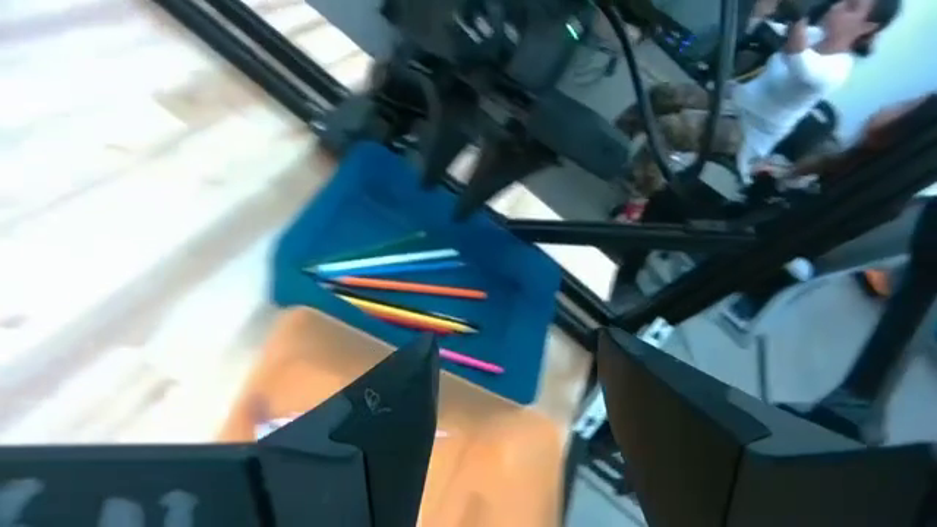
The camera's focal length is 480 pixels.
For lining up with the yellow pencil at (x=454, y=327), which lateral direction is correct for the gripper? left
To reach the yellow pencil at (x=454, y=327) in this image, which way should the orange tray at (x=495, y=461) go vertically? up
